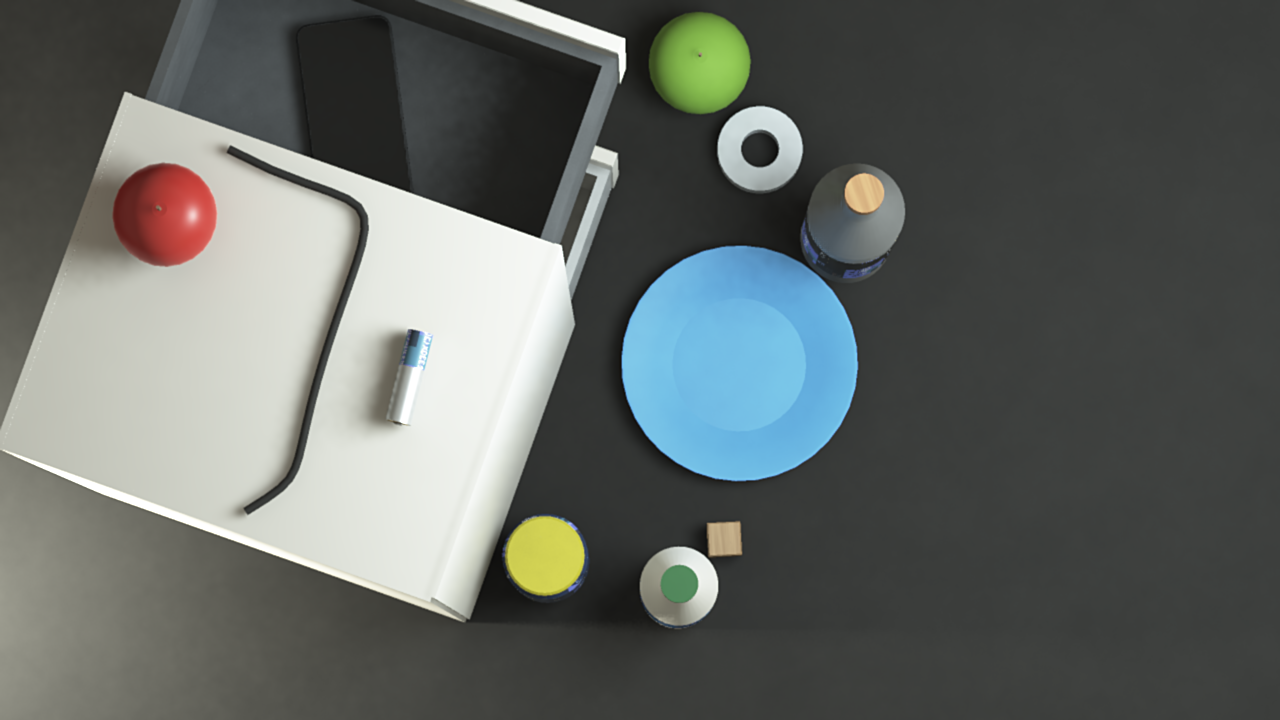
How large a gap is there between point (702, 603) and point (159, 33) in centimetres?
67.4

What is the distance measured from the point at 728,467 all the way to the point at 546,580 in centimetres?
20.4

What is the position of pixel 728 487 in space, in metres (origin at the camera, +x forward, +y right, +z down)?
(3.560, 0.073, 0.106)

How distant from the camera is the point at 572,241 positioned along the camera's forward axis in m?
3.569

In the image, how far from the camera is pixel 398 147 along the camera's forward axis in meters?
3.127

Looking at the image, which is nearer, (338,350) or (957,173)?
(338,350)

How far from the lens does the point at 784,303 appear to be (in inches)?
140.37

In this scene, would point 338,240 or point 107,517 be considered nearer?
point 338,240

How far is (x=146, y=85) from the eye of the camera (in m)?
3.589

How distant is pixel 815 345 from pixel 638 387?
0.497ft

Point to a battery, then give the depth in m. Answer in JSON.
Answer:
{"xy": [409, 377], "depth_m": 2.960}

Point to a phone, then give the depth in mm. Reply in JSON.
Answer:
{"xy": [355, 98], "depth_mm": 3130}

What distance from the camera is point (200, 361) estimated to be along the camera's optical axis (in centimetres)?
297.9

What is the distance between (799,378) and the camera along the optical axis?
3.563 meters

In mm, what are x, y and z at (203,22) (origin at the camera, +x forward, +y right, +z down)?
(3114, -317, -245)

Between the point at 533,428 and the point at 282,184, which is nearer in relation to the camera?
the point at 282,184

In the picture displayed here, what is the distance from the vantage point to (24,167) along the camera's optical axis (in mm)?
3583

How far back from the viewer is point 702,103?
3528 mm

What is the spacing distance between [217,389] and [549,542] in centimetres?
52.4
